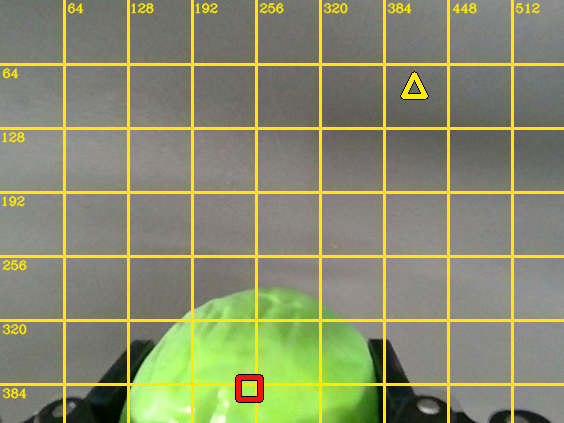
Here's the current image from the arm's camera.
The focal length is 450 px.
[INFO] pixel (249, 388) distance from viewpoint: 11.6 cm
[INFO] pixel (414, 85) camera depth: 26.7 cm
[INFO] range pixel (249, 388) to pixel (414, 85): 21.3 cm
